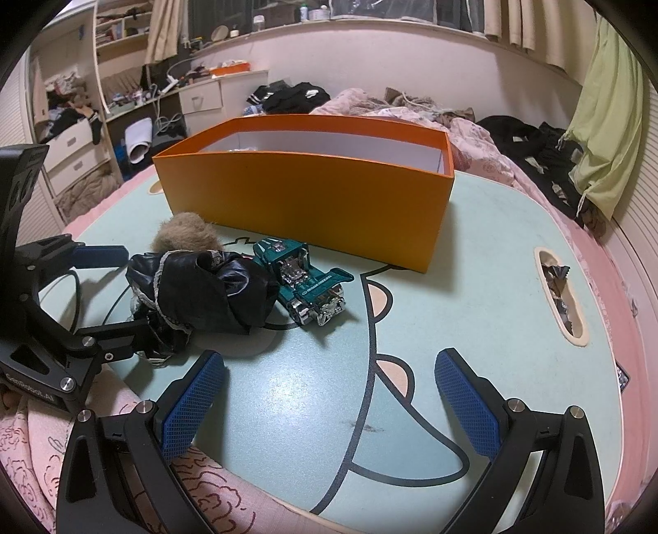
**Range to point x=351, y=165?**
125 millimetres.

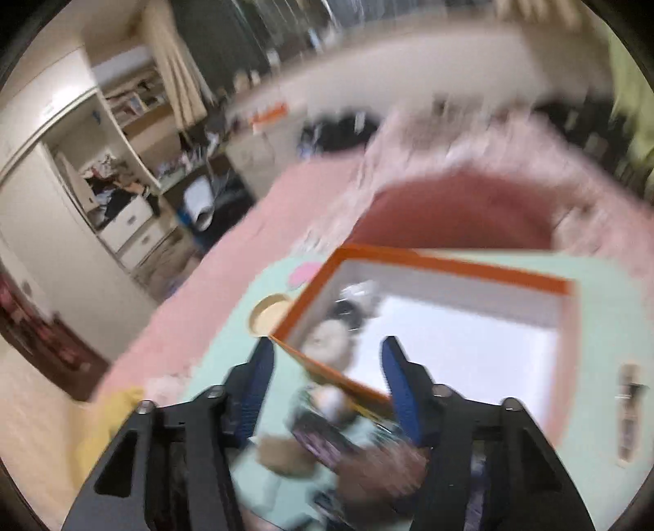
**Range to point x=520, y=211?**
269 millimetres.

